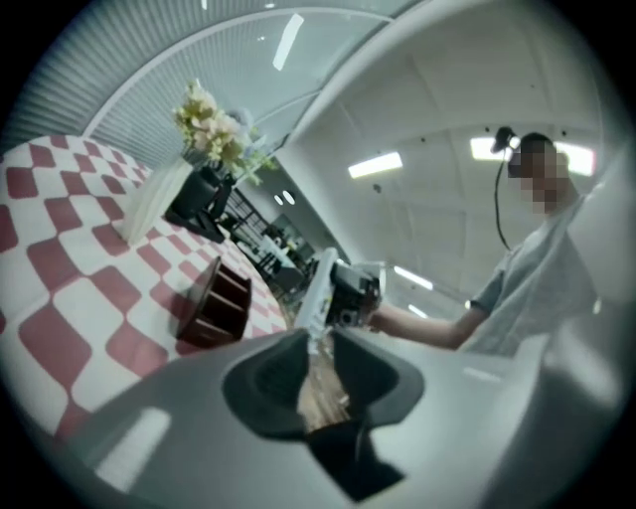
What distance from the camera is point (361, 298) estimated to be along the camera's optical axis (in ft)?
0.788

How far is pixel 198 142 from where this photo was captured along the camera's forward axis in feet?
0.536

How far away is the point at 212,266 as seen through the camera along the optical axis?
0.865ft

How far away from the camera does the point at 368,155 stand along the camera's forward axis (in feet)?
9.285

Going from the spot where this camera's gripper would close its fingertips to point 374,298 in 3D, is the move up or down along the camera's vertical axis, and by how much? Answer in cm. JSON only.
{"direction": "down", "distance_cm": 2.7}

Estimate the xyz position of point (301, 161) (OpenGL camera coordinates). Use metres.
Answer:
(-0.522, 2.698, -3.912)

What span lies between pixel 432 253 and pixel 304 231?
4061 mm

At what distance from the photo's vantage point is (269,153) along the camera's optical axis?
2.953 m

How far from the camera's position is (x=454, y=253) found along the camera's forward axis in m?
2.876

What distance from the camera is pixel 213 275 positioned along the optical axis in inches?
9.37

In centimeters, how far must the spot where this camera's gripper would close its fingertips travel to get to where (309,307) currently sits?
4.2

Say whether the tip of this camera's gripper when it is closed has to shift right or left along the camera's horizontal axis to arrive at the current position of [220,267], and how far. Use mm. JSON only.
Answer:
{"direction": "left", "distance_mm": 227}

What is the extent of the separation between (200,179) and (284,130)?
2284 millimetres

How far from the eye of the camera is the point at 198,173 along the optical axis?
1.417ft

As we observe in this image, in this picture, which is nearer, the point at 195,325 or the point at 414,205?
the point at 195,325

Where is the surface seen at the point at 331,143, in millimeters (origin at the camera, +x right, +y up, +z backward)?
(287, 2718, -3169)

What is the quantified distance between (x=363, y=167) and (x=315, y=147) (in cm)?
202.8

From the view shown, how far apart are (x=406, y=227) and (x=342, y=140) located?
267.5 centimetres

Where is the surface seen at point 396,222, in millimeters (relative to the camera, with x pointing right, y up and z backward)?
(2064, 880, -3753)

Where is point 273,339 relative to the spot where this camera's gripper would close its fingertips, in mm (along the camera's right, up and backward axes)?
(-34, 5, 33)

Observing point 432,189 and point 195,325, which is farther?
point 432,189

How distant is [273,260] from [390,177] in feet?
10.442

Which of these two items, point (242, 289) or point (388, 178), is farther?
point (388, 178)

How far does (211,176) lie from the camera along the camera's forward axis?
468mm

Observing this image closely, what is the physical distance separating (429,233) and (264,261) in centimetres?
390.9

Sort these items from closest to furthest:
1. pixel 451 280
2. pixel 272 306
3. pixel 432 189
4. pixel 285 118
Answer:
pixel 272 306
pixel 285 118
pixel 432 189
pixel 451 280

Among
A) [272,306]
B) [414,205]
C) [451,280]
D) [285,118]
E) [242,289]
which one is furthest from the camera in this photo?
[451,280]
